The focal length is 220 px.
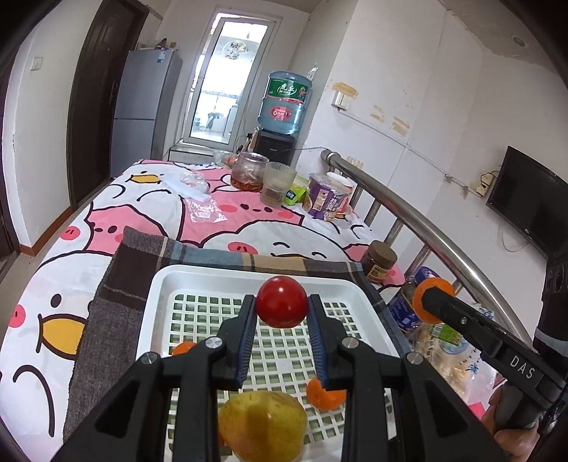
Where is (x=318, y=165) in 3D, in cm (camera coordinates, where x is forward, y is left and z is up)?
(117.4, -21.4, 45.2)

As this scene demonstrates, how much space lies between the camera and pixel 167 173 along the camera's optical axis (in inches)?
22.65

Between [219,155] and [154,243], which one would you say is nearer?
[154,243]

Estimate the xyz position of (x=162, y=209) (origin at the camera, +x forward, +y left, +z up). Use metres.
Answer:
(0.425, 0.260, 0.078)

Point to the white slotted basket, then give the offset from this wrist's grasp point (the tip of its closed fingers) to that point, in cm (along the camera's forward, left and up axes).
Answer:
(199, 275), offset (14.3, 10.7, -0.6)

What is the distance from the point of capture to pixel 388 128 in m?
1.075

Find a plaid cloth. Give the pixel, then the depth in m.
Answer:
(135, 263), 0.282 m

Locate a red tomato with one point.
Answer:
(281, 301)

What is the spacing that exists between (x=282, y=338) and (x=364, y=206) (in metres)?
1.078

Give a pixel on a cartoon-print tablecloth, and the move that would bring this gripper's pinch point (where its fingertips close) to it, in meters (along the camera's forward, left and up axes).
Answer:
[249, 213], offset (0.393, 0.076, 0.111)

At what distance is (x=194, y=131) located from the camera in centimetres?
253.0

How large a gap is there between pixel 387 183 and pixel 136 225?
1.436 m

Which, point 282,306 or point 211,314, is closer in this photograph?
point 282,306

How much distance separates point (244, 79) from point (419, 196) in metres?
2.476

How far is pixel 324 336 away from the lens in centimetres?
8.4

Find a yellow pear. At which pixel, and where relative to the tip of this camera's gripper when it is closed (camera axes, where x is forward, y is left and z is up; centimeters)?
(263, 425), offset (-1.6, 1.2, -9.2)

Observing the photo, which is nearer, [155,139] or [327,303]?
[327,303]

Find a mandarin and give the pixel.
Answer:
(325, 395)

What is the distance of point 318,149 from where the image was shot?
1.119 m

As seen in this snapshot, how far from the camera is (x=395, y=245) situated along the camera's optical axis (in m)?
1.633

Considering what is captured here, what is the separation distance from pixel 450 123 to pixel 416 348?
1.682m

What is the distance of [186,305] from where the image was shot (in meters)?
0.251

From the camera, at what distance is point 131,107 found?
1.423 meters
